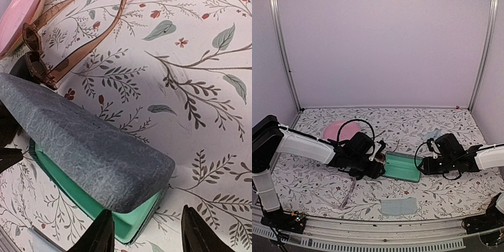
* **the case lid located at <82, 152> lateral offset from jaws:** left: 0.026 metres
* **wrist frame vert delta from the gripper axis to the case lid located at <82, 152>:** up: 0.049 metres
